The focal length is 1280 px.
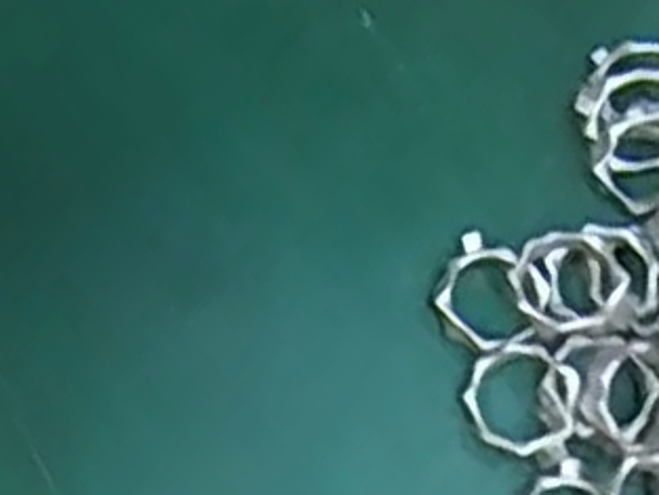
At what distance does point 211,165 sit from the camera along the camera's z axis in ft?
0.90

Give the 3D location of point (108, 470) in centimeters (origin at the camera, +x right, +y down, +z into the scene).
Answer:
(-4.3, 4.4, 24.8)

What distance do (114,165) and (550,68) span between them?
96 millimetres

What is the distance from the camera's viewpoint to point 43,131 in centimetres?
28.5

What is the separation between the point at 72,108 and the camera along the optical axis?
28.5 cm

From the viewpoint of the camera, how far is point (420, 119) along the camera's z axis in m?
0.27

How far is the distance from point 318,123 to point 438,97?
0.085 ft

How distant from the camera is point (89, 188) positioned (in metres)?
0.28

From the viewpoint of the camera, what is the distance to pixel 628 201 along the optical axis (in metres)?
0.27

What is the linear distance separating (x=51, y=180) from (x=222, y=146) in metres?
0.04

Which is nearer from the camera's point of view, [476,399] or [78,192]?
[476,399]

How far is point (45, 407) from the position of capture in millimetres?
252

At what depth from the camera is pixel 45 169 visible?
0.928 ft

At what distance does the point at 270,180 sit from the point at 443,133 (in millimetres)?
37

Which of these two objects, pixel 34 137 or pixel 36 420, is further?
pixel 34 137

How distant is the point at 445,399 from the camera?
9.93 inches

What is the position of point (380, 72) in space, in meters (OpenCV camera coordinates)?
(0.011, -0.038, 0.278)

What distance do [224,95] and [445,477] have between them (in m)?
0.09

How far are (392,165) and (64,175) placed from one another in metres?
0.07

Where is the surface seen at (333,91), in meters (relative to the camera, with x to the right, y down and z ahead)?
(0.001, -0.034, 0.277)
